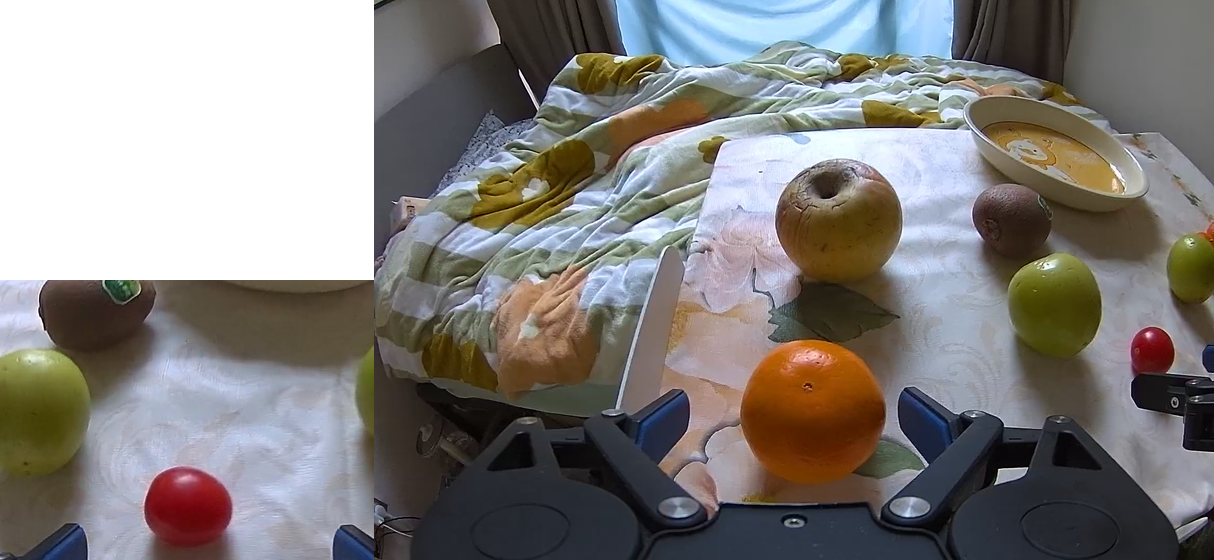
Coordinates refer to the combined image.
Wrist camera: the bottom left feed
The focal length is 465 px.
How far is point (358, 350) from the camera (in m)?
0.24
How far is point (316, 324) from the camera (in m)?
0.25
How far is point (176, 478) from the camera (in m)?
0.17
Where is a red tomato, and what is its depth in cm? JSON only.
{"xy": [189, 505], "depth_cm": 16.5}
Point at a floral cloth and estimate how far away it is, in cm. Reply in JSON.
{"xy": [264, 437], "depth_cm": 20.7}
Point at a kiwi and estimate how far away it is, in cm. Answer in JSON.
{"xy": [98, 306], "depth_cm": 22.2}
